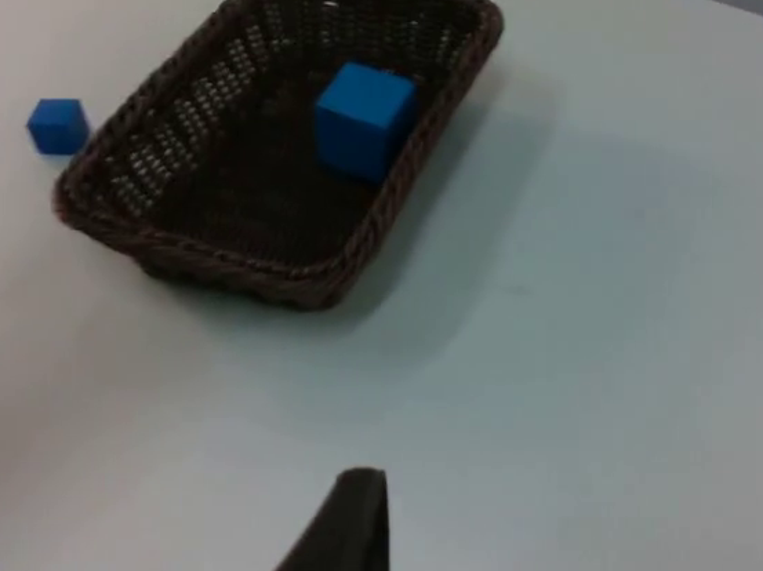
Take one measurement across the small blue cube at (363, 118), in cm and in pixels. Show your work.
Actual span ≈ 7.0 cm
Endpoints: (347, 175), (378, 70)
Span in pixels = √((378 − 347)² + (175 − 70)²) = 109 px
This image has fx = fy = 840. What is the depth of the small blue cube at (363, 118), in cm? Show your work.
Distance = focal length × actual span / span in pixels = 840 × 7.0 / 109 = 53.9 cm
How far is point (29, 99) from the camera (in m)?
0.639
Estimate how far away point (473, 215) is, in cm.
54.9
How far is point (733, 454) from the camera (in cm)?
43.0
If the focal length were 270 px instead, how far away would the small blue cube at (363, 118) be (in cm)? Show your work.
Distance = focal length × actual span / span in pixels = 270 × 7.0 / 109 = 17.3 cm
